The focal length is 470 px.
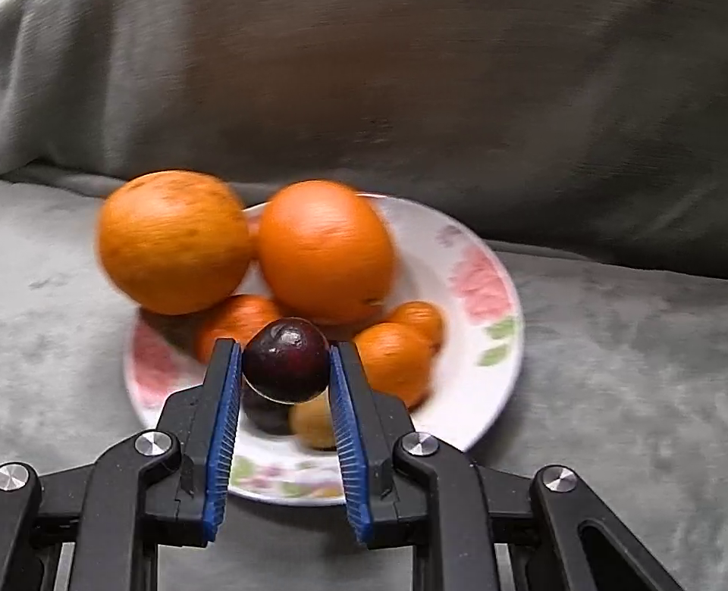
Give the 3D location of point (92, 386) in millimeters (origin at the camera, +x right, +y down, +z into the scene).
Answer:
(-135, 50, 206)

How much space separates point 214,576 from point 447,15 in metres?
0.260

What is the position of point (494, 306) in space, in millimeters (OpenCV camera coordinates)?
(59, 6, 208)

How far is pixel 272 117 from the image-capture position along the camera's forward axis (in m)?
0.253

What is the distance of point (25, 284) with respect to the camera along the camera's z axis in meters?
0.254

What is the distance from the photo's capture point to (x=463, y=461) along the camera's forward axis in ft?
0.262

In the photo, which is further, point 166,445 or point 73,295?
point 73,295

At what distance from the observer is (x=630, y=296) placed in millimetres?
237

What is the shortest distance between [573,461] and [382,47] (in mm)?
212

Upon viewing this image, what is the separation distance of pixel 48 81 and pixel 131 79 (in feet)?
0.257

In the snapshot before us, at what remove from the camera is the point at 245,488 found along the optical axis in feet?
0.485

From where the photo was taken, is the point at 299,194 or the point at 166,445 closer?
the point at 166,445

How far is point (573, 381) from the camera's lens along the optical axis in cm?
20.7

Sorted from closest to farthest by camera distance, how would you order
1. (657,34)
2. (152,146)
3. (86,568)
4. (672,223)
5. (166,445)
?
(86,568), (166,445), (657,34), (672,223), (152,146)

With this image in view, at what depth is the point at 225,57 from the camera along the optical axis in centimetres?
22.2

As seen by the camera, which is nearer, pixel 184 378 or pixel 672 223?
pixel 184 378

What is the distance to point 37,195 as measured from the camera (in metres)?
0.323

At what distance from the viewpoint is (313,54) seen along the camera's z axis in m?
0.217

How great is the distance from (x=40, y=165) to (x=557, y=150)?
41.3cm

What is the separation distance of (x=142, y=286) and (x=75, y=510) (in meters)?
0.125

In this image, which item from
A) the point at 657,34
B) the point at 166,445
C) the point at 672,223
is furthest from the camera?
the point at 672,223

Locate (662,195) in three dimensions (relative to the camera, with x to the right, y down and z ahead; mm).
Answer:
(172, -49, 221)

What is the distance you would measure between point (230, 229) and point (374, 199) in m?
0.099
